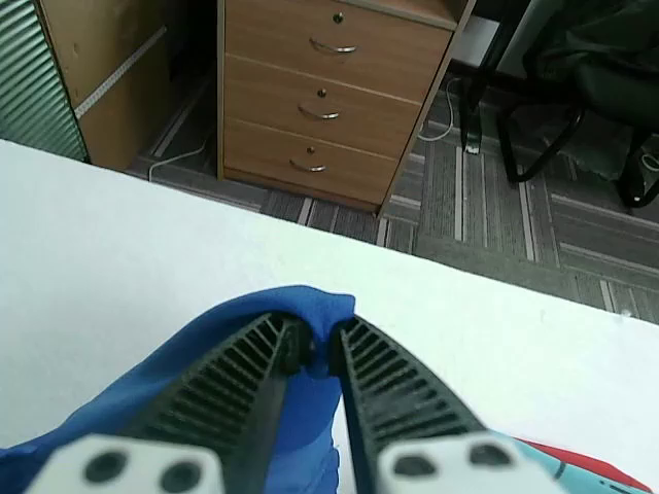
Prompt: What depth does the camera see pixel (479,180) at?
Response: 158.1 cm from the camera.

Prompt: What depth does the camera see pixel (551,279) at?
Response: 136.1 cm from the camera.

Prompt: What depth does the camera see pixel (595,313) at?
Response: 41.5 cm from the camera.

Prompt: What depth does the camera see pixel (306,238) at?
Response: 41.0 cm from the camera.

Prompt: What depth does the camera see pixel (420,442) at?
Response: 7.9 cm from the camera.

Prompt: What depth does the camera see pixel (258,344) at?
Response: 11.2 cm from the camera.

